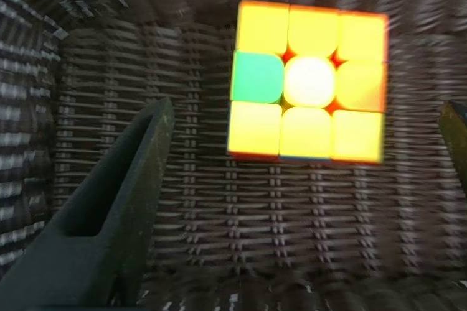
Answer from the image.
Prompt: I'm about to grab the colourful puzzle cube. How wide is it?
(1) 18 cm
(2) 10 cm
(3) 3 cm
(4) 5 cm
Response: 4

Prompt: what is distance of the colourful puzzle cube to the camera
(1) 9 cm
(2) 14 cm
Response: 2

